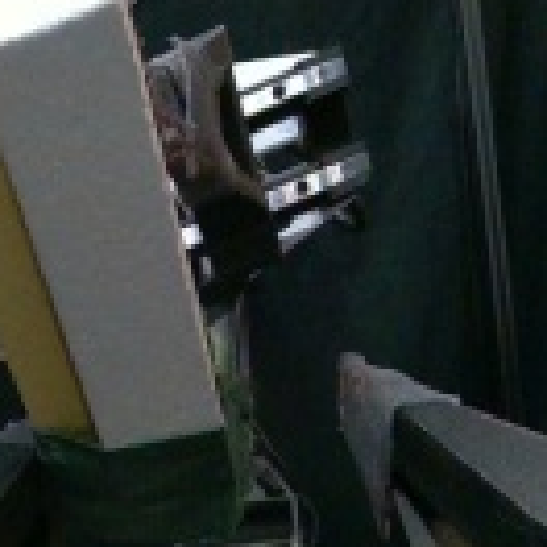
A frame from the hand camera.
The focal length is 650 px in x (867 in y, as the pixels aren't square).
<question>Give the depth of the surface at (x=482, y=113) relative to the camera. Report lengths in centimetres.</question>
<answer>70.5cm</answer>
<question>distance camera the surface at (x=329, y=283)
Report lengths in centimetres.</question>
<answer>69.4cm</answer>
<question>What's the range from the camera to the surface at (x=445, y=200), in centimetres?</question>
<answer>71.6cm</answer>
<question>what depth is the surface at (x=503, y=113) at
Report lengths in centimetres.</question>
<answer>73.8cm</answer>
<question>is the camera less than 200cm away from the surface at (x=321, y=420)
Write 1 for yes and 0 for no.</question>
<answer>1</answer>
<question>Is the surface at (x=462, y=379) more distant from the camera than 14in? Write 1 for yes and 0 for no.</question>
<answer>1</answer>
